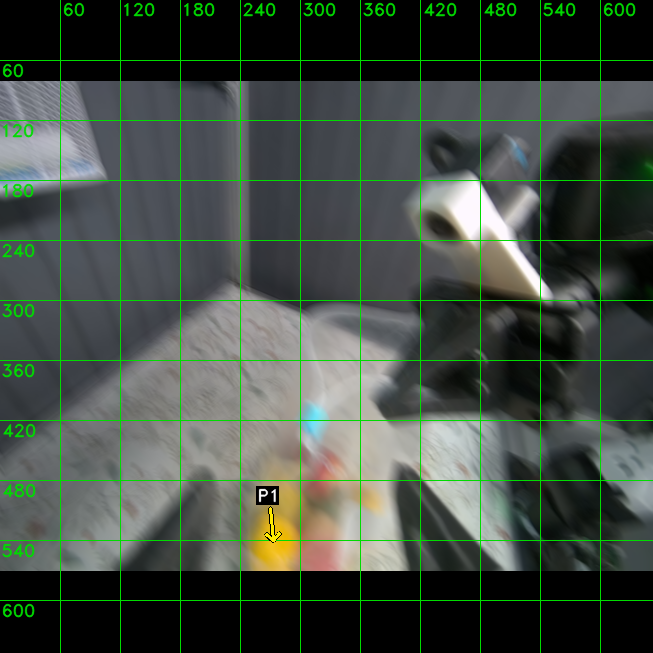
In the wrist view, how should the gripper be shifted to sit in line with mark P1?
31 millimetres left and 220 millimetres down in the gripper frame.
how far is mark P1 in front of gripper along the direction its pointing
Something like 98 millimetres.
